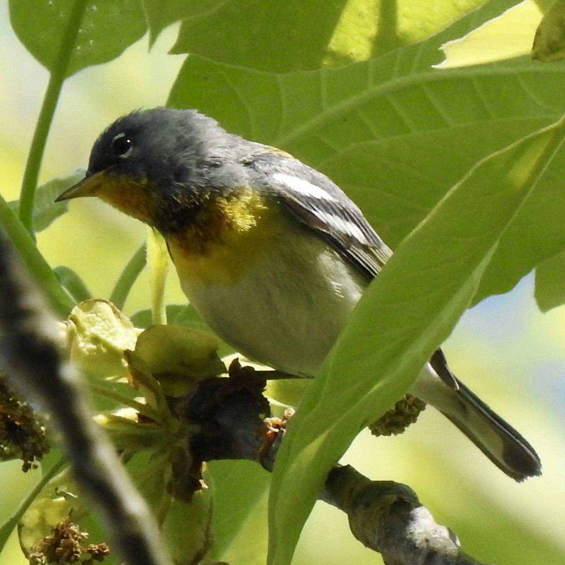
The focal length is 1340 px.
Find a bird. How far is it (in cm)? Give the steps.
Location: (266, 253)
Opposite edges: (110, 124), (537, 473)
Size in pixels = √((537 − 110)² + (473 − 124)²) = 551 px
True size ≈ 10.4 cm
Depth = focal length × true size ÷ size in pixels = 1340 × 10.4 ÷ 551 = 25.3 cm
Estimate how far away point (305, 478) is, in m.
0.168
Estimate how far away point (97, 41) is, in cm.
21.9
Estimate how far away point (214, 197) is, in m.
0.252
